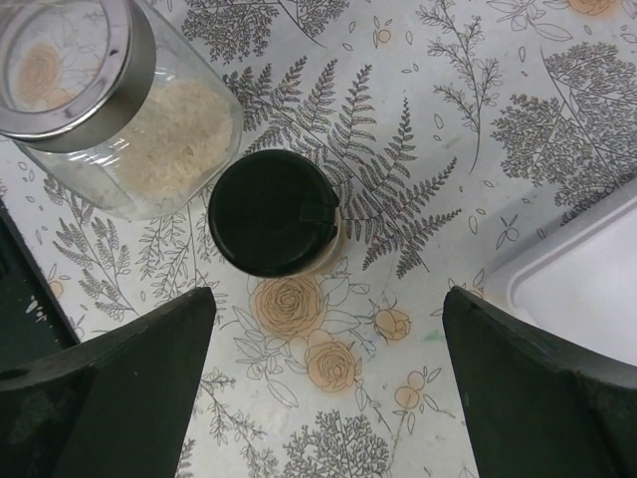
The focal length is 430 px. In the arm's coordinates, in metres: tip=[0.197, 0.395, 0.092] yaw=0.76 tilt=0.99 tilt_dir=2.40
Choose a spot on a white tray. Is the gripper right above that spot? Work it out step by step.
White tray: at (627, 284)
Going straight down, the gripper lands at: (342, 295)
Error right in the picture ≈ 0.146 m
Error up in the picture ≈ 0.006 m
Picture right, in the arm's axes = (cos(yaw), sin(yaw)) = (cos(0.76), sin(0.76)) = (0.725, 0.689)
Picture up, in the arm's axes = (-sin(yaw), cos(yaw)) = (-0.689, 0.725)
Move = error right * picture right + error up * picture up = 0.146 * (0.725, 0.689) + 0.006 * (-0.689, 0.725) = (0.102, 0.105) m
Target = tip + move = (0.197, 0.395) + (0.102, 0.105) = (0.299, 0.500) m
Distance to move = sqrt(0.102^2 + 0.105^2) = 0.146 m
Lined up (within 0.02 m)? 0.146 >= 0.02, so no
